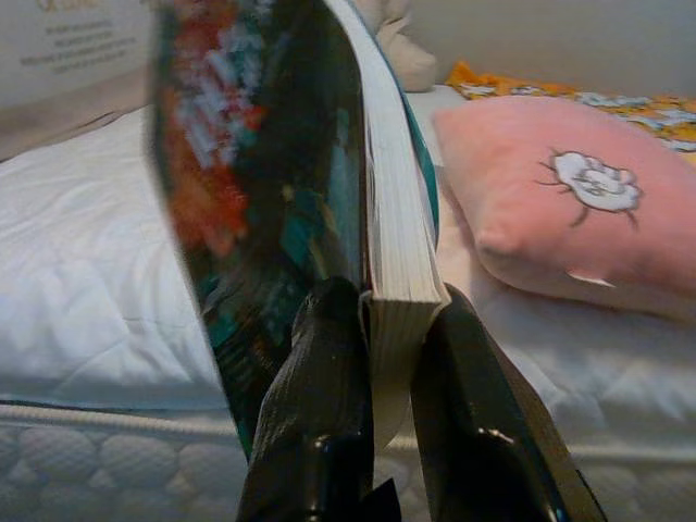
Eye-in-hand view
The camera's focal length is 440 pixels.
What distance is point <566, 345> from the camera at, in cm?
37.3
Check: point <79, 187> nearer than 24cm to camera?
No.
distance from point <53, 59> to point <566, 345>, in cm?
92.5
